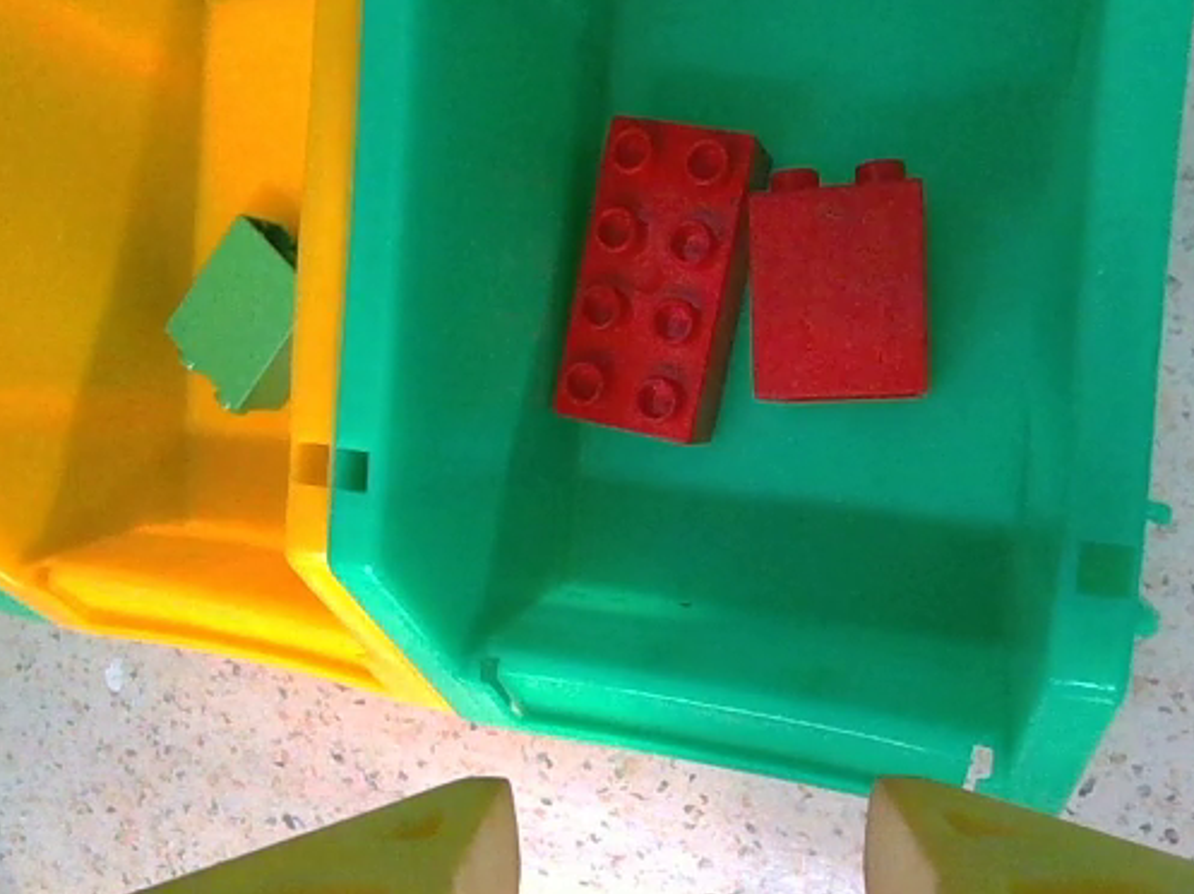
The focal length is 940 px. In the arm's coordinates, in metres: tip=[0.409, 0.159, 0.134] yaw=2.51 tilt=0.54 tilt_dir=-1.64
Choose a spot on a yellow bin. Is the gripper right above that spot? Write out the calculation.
Yellow bin: pixel (130, 63)
Going straight down, the gripper lands at: (842, 645)
Offset right in the image ≈ -0.175 m
Offset up in the image ≈ 0.139 m
Image right, in the arm's axes = (cos(yaw), sin(yaw)) = (cos(2.51), sin(2.51)) = (-0.807, 0.590)
Image up, in the arm's axes = (-sin(yaw), cos(yaw)) = (-0.590, -0.807)
Move = offset right × image right + offset up × image up = -0.175 × (-0.807, 0.590) + 0.139 × (-0.590, -0.807) = (0.059, -0.215) m
New position = tip + move = (0.409, 0.159) + (0.059, -0.215) = (0.468, -0.056) m
Length of the move = √(0.059² + (-0.215)²) = 0.223 m
Lined up (within 0.02 m)? 0.223 ≥ 0.02, so no
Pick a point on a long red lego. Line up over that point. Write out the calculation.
Long red lego: pixel (664, 255)
Going straight down, the gripper lands at: (842, 645)
Offset right in the image ≈ -0.036 m
Offset up in the image ≈ 0.079 m
Image right, in the arm's axes = (cos(yaw), sin(yaw)) = (cos(2.51), sin(2.51)) = (-0.807, 0.590)
Image up, in the arm's axes = (-sin(yaw), cos(yaw)) = (-0.590, -0.807)
Move = offset right × image right + offset up × image up = -0.036 × (-0.807, 0.590) + 0.079 × (-0.590, -0.807) = (-0.018, -0.085) m
New position = tip + move = (0.409, 0.159) + (-0.018, -0.085) = (0.391, 0.074) m
Length of the move = √((-0.018)² + (-0.085)²) = 0.087 m
Already lined up (within 0.02 m)? 0.087 ≥ 0.02, so no
